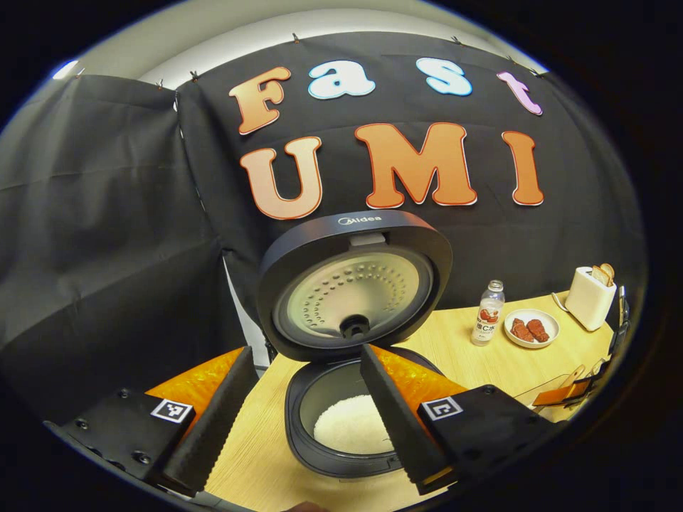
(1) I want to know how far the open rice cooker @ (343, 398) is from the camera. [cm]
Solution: The open rice cooker @ (343, 398) sits about 33.1 centimeters away.
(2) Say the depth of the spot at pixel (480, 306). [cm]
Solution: Somewhere near 49.9 centimeters.
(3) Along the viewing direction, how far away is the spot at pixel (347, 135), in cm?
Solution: Around 66.3 centimeters.
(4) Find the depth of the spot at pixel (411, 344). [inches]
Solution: I'd estimate 22.9 inches.
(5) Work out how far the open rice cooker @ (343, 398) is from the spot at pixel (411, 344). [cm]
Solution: They're about 31.4 centimeters apart.
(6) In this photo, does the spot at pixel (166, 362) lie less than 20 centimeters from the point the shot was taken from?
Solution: Nope.
